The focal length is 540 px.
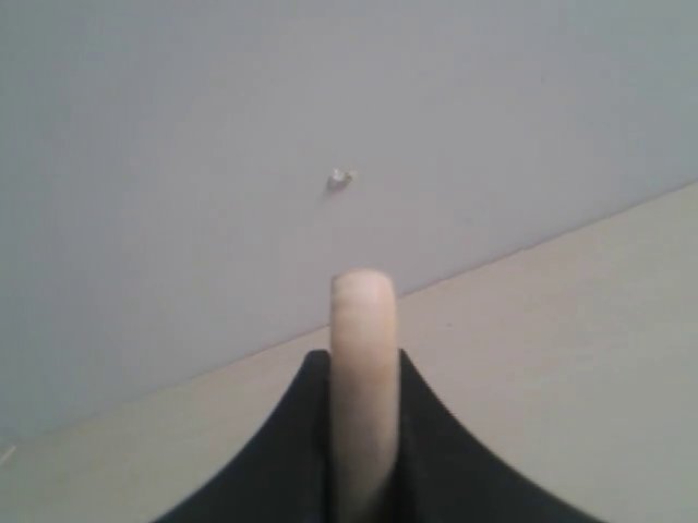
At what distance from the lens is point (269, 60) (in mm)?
435

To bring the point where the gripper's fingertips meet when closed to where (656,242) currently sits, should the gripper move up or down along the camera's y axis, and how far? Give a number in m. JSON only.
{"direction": "up", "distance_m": 0.032}

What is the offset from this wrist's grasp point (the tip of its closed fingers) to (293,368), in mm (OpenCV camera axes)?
(-49, 82, 363)

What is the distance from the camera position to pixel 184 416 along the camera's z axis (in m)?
0.510

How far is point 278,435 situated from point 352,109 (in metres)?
0.378

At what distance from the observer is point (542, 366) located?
325 millimetres

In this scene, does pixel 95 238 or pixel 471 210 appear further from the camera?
pixel 95 238

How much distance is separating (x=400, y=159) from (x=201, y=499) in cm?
39.7

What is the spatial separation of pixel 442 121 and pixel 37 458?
1.858ft

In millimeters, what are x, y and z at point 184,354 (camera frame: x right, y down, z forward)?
(-172, 122, 573)

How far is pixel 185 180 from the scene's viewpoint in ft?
1.609

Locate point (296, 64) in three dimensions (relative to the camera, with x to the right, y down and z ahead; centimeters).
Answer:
(-4.0, -14.1, 43.2)

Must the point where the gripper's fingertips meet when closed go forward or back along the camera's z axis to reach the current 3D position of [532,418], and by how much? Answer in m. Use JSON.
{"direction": "forward", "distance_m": 0.174}

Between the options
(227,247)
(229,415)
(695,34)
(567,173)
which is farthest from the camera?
(227,247)

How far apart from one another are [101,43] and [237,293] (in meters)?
0.250

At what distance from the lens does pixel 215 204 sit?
49.6 centimetres

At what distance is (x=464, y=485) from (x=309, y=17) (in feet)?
1.322

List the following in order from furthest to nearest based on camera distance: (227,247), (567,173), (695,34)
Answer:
(227,247), (567,173), (695,34)

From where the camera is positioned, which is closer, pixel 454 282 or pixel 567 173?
pixel 567 173

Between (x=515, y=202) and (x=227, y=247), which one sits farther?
(x=227, y=247)

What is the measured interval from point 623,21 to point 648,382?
251mm

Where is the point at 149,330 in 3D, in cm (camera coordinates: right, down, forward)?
(-20.7, 9.5, 56.8)

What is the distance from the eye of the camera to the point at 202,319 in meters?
0.551

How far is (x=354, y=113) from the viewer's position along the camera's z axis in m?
0.440

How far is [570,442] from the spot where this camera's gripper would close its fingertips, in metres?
0.196

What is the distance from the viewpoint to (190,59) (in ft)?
1.461

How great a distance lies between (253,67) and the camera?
0.439 meters
